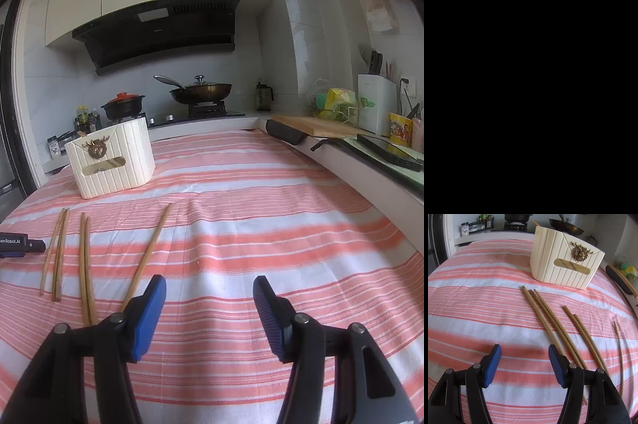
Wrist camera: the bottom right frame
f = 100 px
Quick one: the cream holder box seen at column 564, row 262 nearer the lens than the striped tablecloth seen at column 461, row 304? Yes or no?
No

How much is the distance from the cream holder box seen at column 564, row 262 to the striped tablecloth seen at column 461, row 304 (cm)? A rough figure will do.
About 22 cm, straight-line.

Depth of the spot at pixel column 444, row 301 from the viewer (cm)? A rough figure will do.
I'd say 14 cm.

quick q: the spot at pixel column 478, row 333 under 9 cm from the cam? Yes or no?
No

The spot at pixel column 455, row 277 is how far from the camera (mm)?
179 mm from the camera.

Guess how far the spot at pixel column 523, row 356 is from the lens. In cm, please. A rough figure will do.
12 cm from the camera.

